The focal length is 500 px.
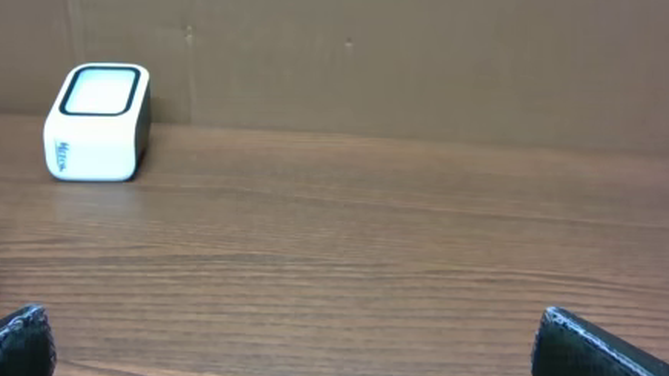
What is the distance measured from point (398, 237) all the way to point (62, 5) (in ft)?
1.57

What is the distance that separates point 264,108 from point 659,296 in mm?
442

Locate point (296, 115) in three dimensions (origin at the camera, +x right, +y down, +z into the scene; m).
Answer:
(-0.049, -0.093, 0.634)

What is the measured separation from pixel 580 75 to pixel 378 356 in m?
0.45

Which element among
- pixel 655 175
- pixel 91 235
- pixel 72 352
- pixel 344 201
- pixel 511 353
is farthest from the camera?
pixel 655 175

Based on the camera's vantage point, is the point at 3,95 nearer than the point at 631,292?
No

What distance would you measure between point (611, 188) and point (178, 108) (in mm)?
515

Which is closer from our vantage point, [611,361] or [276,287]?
[611,361]

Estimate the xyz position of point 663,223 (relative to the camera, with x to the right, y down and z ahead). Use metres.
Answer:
(0.316, 0.033, 0.510)

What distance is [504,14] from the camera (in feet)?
1.88

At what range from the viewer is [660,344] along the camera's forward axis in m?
0.37

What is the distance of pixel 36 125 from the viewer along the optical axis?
0.59 m

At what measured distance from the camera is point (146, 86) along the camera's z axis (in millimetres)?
515

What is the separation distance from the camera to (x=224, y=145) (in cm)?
58.5

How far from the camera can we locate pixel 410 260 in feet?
1.38

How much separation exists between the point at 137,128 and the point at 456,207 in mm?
328

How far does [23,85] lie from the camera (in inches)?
24.06

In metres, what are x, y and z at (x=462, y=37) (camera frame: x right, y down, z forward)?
(0.149, -0.176, 0.584)

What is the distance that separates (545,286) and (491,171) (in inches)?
7.65

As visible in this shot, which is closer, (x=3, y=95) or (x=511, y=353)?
(x=511, y=353)

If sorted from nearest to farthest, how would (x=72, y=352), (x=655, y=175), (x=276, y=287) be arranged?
(x=72, y=352), (x=276, y=287), (x=655, y=175)

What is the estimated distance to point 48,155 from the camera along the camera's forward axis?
467 millimetres

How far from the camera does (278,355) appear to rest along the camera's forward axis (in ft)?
1.06
